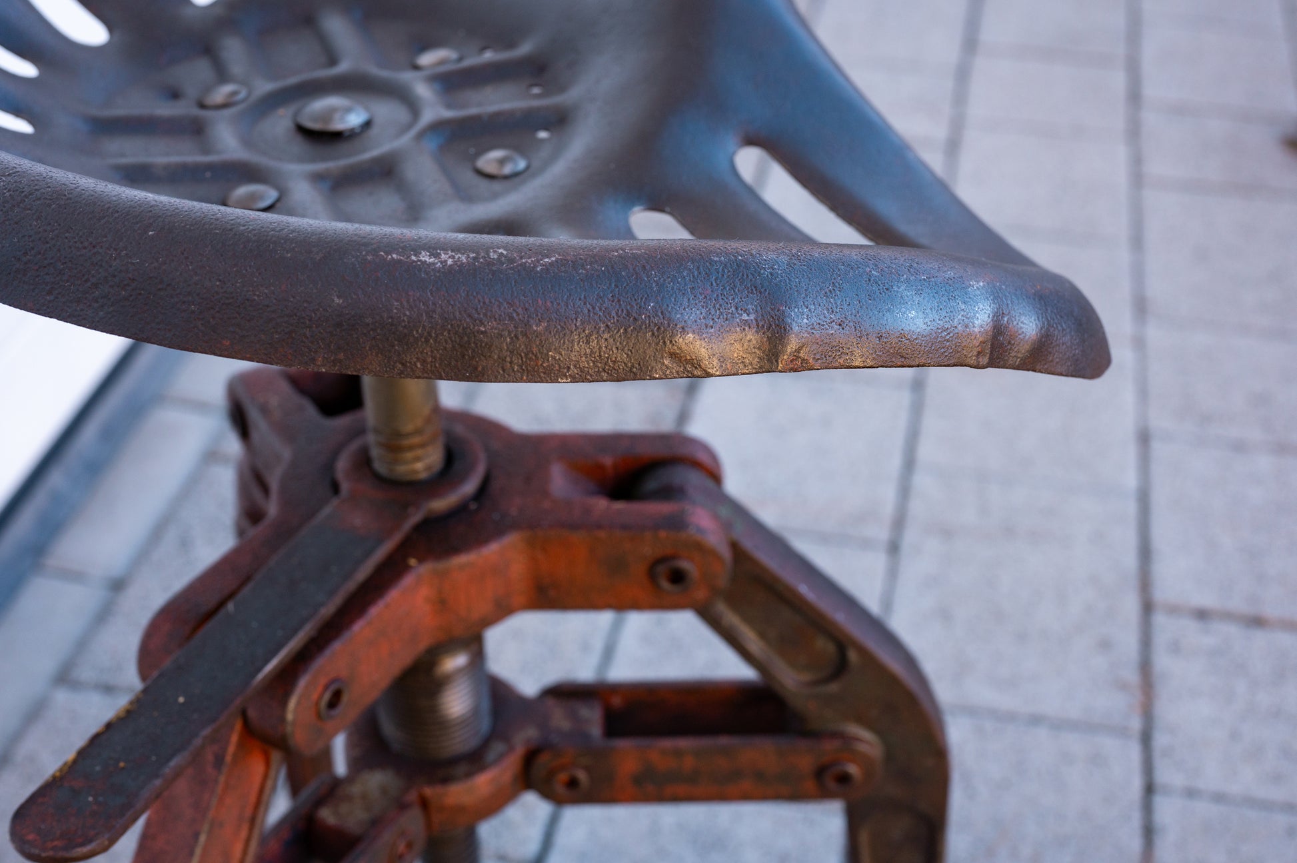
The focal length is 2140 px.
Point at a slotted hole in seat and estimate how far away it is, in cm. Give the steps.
Pixel: (792, 197)
Edges: (734, 153), (869, 244)
Size in the image = sqrt((869 - 734)**2 + (244 - 153)**2) = 163 px
Actual size ~ 6.5 cm
Depth = focal length * actual size / size in the image = 2140 * 6.5 / 163 = 85.3 cm
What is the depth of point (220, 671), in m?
0.40
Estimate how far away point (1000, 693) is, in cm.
63.9
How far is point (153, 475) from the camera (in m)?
0.72
